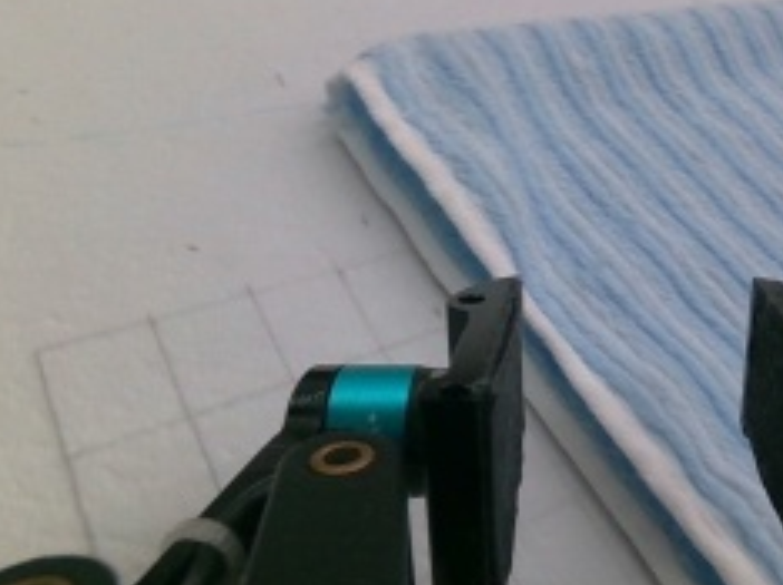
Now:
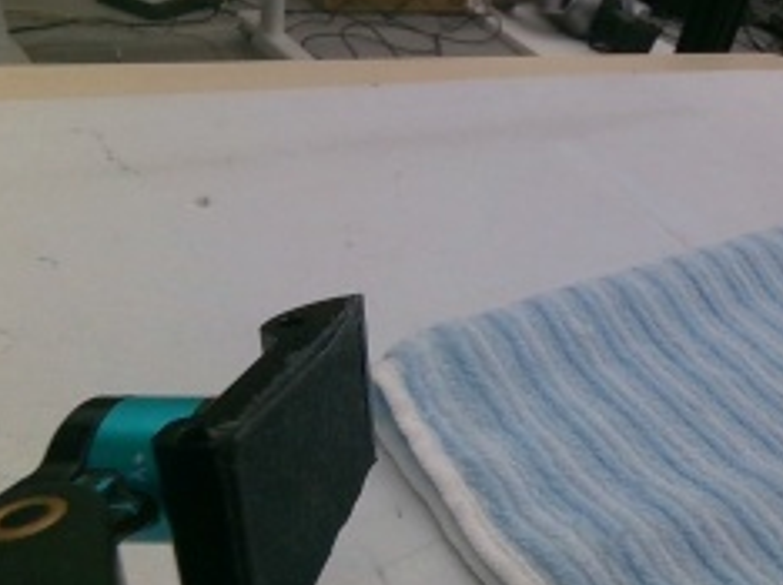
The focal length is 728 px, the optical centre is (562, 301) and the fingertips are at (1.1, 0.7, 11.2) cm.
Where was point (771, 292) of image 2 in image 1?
out of view
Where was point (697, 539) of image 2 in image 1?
[683, 284]
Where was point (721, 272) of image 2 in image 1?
[742, 32]
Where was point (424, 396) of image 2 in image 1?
[404, 98]
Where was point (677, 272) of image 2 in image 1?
[694, 24]
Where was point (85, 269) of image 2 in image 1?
out of view
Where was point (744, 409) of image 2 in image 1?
[750, 167]
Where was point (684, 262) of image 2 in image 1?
[702, 15]
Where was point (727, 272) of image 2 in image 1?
[749, 33]
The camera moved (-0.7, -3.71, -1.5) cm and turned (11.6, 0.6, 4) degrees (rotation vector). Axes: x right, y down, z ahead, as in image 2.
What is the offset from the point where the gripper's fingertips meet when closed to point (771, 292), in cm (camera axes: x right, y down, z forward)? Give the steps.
Same point in image 1: out of view, so can't triangulate
Depth by eye ~ 32.8 cm
Right of the camera = (x - centre x) * depth / focal length = (771 - 562) * 32.8 / 728 = 9.4 cm
Down from the camera = (y - centre y) * depth / focal length = (292 - 301) * 32.8 / 728 = -0.4 cm
From the fingertips = (right, down, depth) - fingertips = (9.4, -0.4, 32.8) - (1.1, 0.7, 11.2) = (8.3, -1.1, 21.6) cm
Between the fingers? no
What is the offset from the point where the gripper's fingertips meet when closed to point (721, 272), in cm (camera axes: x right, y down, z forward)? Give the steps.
Same point in image 1: (742, 32)
Lens distortion: small
With the camera's turn undone = (742, 32) rotated by (-11.6, -0.6, -4) degrees = (712, 179)
Shift in y = 179 - 272 = -93 px
Pixels from centre = 179 - 301 = -122 px
Depth = (focal length * move down - pixels from centre * move ahead) / shift = (728 * (-3.71) - (-122) * (-1.5)) / (-93) = (-2700.88 - 183) / (-93) = -2883.88 / (-93) = 31.0 cm
Right of the camera = (x - centre x) * depth / focal length = (721 - 562) * 31.0 / 728 = 6.8 cm
Down from the camera = (y - centre y) * depth / focal length = (272 - 301) * 31.0 / 728 = -1.2 cm
From the fingertips = (right, down, depth) - fingertips = (6.8, -1.2, 31.0) - (1.1, 0.7, 11.2) = (5.7, -1.9, 19.8) cm
Between the fingers? no
